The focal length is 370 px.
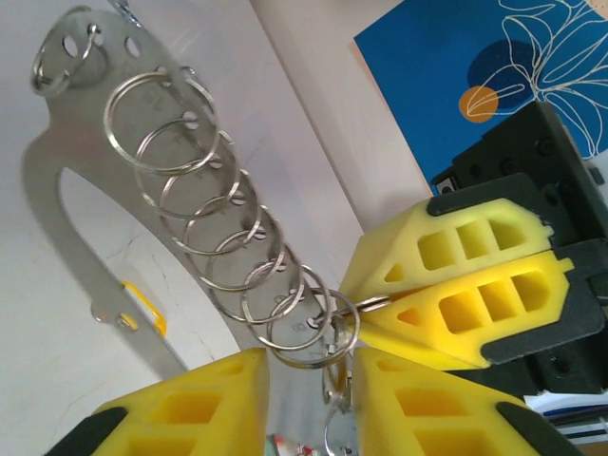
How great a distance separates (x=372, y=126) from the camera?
709mm

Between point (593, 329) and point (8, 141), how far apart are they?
300 mm

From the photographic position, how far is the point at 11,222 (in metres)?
0.208

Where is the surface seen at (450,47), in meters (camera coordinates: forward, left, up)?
(0.638, -0.252, 0.309)

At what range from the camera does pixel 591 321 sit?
0.106 metres

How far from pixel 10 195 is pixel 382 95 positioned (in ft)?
2.030

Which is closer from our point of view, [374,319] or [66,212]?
[374,319]

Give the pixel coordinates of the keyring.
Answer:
[51, 85]

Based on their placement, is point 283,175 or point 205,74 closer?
point 205,74

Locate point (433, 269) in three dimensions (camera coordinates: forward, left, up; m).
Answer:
(0.112, -0.039, -0.013)

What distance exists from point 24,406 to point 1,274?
68 millimetres

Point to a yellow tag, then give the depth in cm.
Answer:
(159, 323), 25.5 cm

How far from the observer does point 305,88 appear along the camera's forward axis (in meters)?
0.753

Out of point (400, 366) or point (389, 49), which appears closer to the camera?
point (400, 366)

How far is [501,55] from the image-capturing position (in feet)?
1.999

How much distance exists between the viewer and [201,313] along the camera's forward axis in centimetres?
29.1

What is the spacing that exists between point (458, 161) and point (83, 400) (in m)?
0.226

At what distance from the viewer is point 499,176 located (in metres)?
0.145

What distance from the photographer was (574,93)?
576 mm
